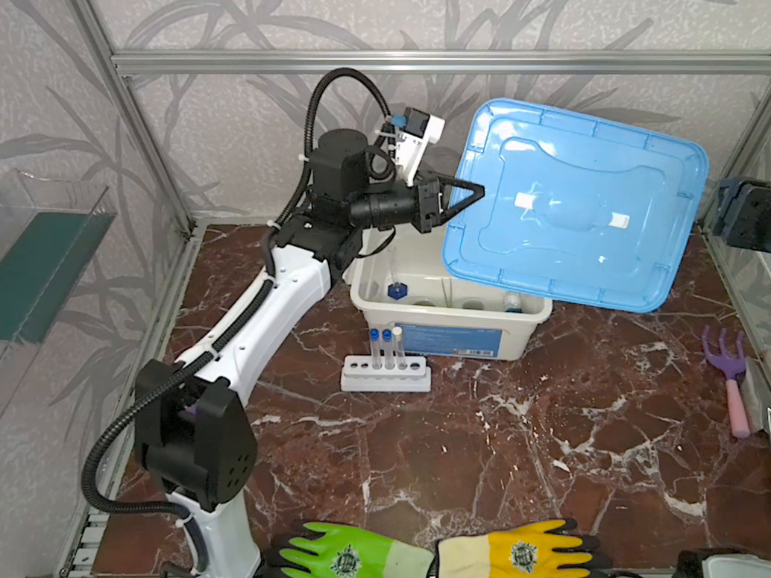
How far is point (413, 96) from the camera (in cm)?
105.3
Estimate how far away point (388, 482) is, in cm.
87.8
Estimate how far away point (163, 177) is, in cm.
115.1
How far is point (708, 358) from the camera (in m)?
1.03
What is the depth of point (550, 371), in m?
1.01
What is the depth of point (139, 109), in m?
1.04
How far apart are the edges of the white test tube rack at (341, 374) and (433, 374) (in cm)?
16.3
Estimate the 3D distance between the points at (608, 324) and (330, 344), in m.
0.54
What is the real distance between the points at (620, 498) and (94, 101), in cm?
110.6
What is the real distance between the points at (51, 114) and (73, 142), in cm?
6.0
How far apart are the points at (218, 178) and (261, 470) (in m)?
0.63
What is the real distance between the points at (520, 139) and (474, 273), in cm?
19.0
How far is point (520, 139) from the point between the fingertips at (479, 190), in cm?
8.5
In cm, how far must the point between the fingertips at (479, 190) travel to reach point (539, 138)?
10.3
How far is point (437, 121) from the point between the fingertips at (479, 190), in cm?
11.2
